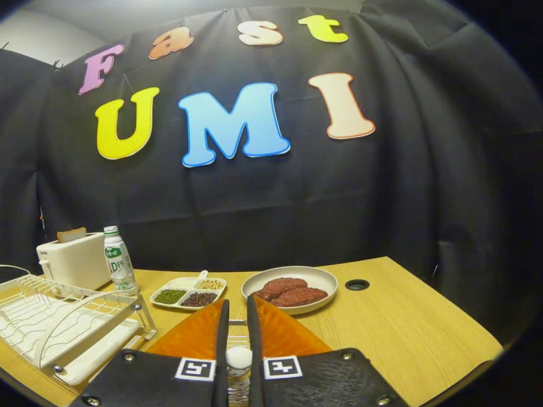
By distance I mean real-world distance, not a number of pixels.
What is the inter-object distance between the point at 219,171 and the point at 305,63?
559 millimetres

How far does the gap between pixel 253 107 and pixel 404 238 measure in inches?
27.09

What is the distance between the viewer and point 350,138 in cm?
66.0

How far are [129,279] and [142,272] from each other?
197 mm

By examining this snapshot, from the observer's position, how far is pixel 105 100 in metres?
0.646

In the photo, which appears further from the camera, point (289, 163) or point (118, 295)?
point (289, 163)

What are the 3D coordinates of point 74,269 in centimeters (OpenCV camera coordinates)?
(-44.6, 17.4, 34.7)

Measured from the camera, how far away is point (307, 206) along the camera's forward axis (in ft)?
2.226

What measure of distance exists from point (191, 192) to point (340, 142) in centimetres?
49.9

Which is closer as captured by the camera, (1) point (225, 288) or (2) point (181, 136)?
(1) point (225, 288)

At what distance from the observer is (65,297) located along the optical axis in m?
0.297

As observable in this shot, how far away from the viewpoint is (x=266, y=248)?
27.01 inches

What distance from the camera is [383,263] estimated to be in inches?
21.99

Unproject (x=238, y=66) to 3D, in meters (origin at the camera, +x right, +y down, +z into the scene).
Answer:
(-0.100, -0.566, 0.663)

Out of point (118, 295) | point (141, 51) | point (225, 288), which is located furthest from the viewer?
point (141, 51)

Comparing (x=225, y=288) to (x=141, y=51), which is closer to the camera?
(x=225, y=288)

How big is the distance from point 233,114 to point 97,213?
2.121 ft

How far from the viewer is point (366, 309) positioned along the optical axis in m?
0.345

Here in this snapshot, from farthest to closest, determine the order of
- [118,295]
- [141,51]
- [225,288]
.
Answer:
1. [141,51]
2. [225,288]
3. [118,295]

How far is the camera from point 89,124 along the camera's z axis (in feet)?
2.112

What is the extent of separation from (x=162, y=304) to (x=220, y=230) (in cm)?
34.4

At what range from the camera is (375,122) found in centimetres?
65.3

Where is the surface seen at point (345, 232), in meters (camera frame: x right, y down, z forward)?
(0.233, 0.101, 0.675)
